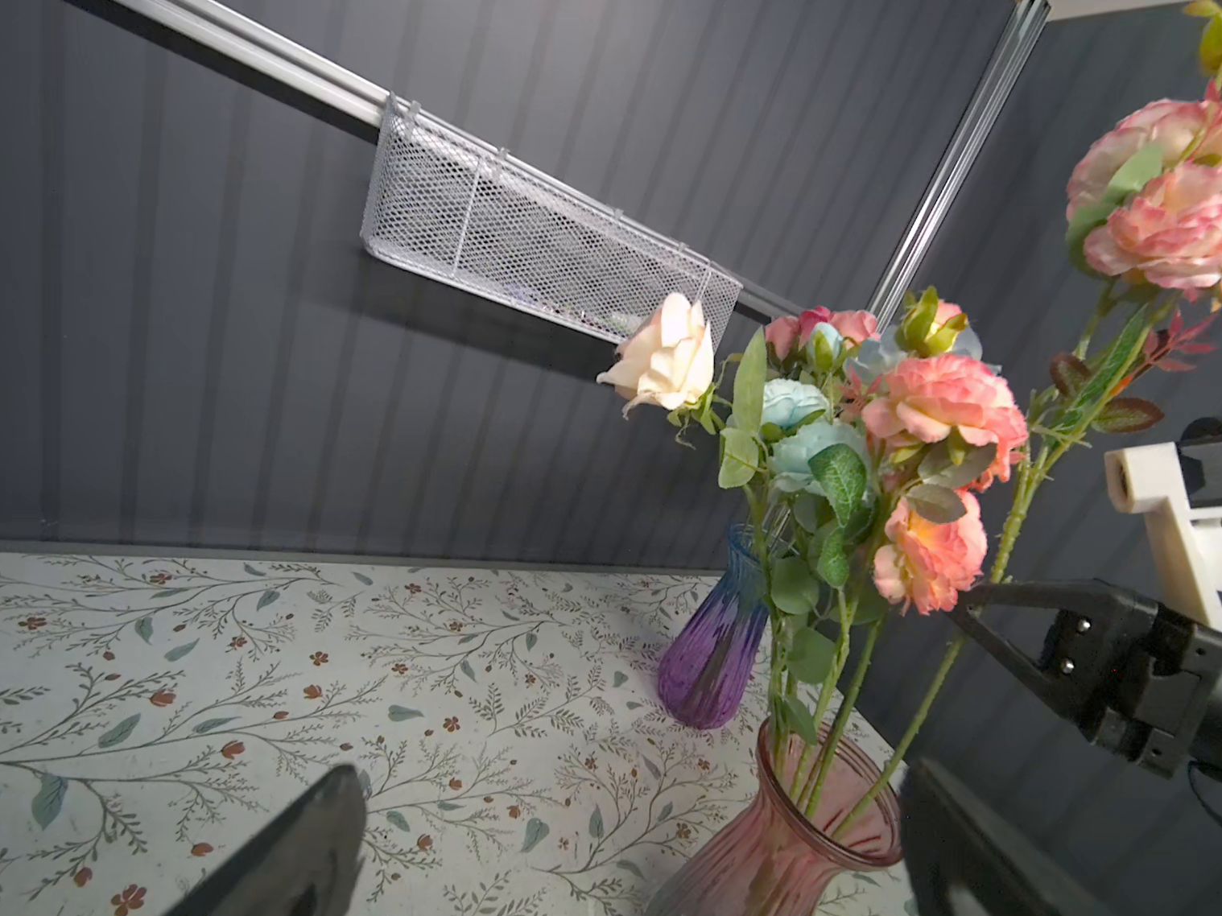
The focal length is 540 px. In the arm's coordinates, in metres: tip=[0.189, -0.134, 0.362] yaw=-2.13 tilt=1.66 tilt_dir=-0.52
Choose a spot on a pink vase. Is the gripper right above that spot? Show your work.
Pink vase: pixel (729, 913)
Spot straight below the gripper: below the image
Offset right in the image ≈ 0.163 m
Offset up in the image ≈ 0.161 m
Image right, in the arm's axes = (cos(yaw), sin(yaw)) = (cos(-2.13), sin(-2.13)) = (-0.531, -0.848)
Image up, in the arm's axes = (-sin(yaw), cos(yaw)) = (0.848, -0.531)
Move = offset right × image right + offset up × image up = 0.163 × (-0.531, -0.848) + 0.161 × (0.848, -0.531) = (0.050, -0.224) m
New position = tip + move = (0.189, -0.134) + (0.050, -0.224) = (0.239, -0.358) m
Distance to move = √(0.050² + (-0.224)²) = 0.230 m
Lined up (within 0.02 m)? 0.230 ≥ 0.02, so no
